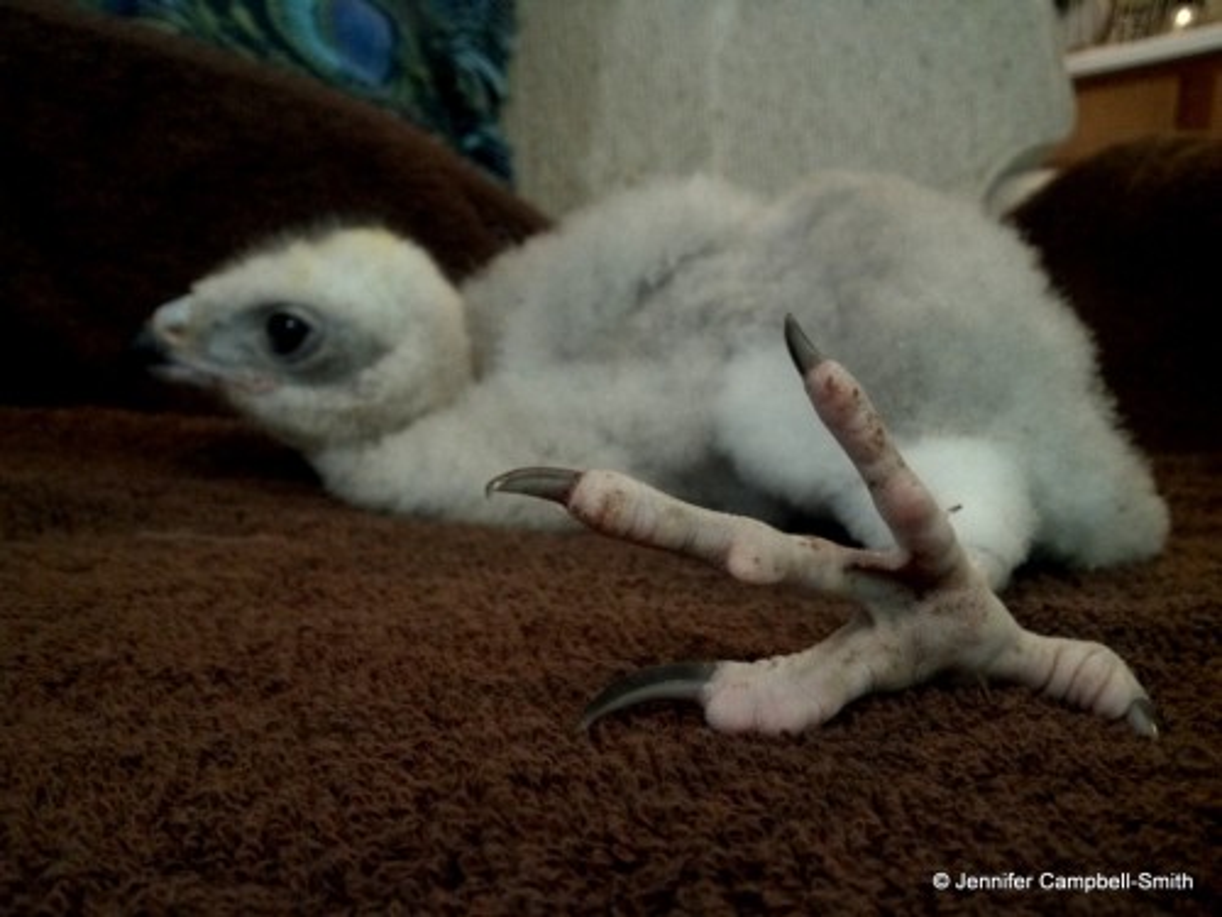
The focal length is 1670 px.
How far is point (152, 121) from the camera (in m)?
0.404
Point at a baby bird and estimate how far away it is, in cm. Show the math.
Position in the image: (719, 409)
Edges: (162, 306), (1159, 504)
Span in pixels = √((1159 - 162)² + (504 - 306)²) = 1016 px
True span ≈ 19.0 cm
Distance from the camera = focal length × true span / span in pixels = 1670 × 19.0 / 1016 = 31.2 cm
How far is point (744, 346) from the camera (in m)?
0.312
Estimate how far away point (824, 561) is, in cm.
22.1
